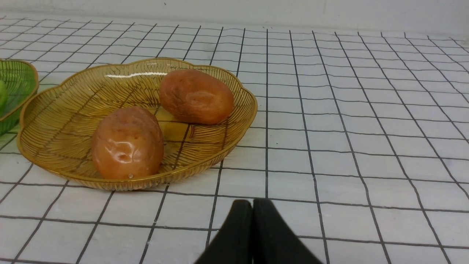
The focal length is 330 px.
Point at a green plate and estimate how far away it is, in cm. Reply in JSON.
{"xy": [18, 72], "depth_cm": 47.2}
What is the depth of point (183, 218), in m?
0.298
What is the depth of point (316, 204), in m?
0.315
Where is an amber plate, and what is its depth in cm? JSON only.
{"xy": [62, 114], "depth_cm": 41.2}
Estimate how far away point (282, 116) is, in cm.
44.4
